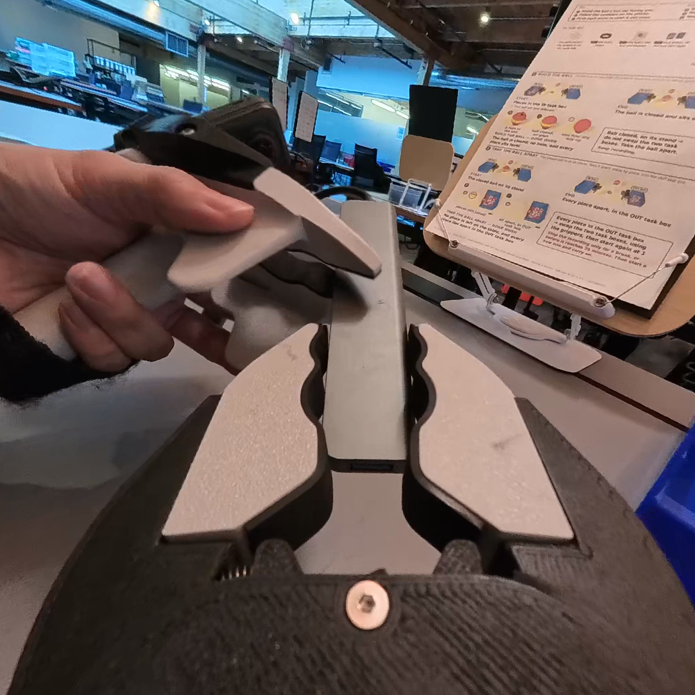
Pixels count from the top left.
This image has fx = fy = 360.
**Could you check if the point at x=78, y=654 is closer to the camera than 4 cm?**
No

**What's the depth to the point at x=59, y=503?**
17.7 cm

**Which is closer to the camera if you compare the point at x=554, y=53 and the point at x=376, y=257?**
The point at x=376, y=257

